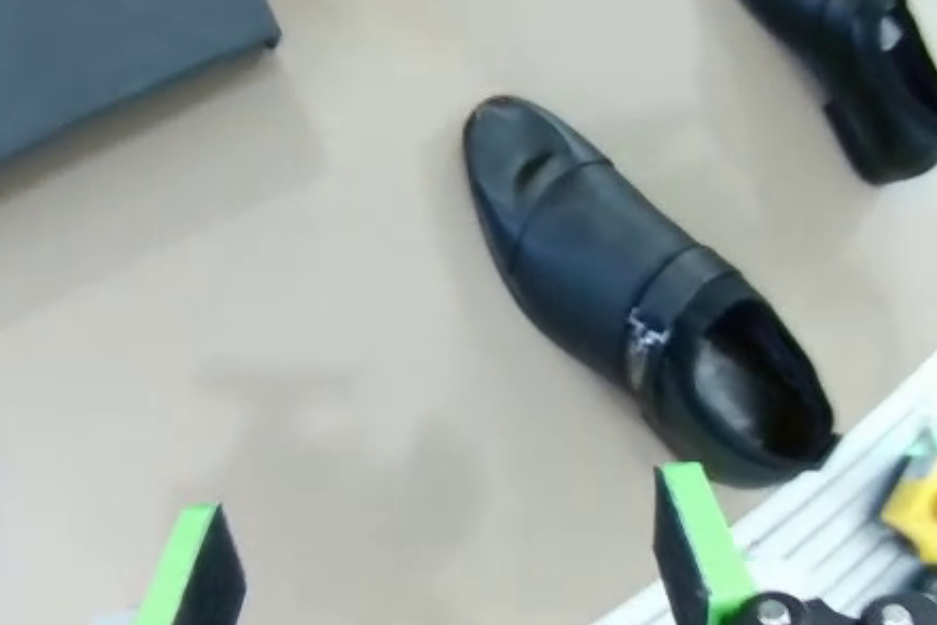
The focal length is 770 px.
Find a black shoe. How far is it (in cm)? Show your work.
Position in the image: (609, 278)
Opposite edges: (581, 361), (691, 240)
Span in the image = √((691 - 581)² + (361 - 240)²) = 164 px
Physical span ≈ 8.9 cm
Depth = focal length · physical span / span in the image = 770 · 8.9 / 164 = 41.8 cm
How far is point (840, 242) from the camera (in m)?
0.496
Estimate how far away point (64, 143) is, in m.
0.406
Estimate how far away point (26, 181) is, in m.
0.399
